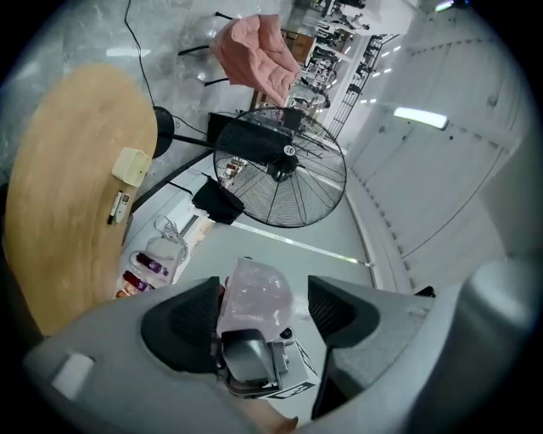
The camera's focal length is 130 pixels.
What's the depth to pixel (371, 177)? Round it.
2.3m.
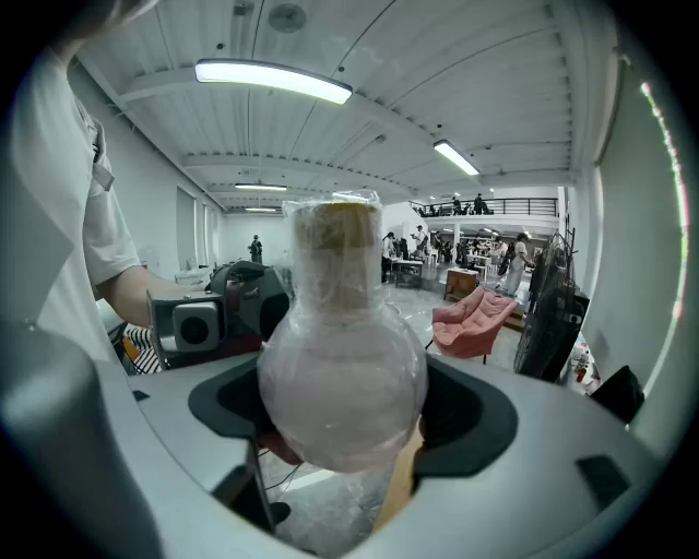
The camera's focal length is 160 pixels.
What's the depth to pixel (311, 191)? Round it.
5.1m.
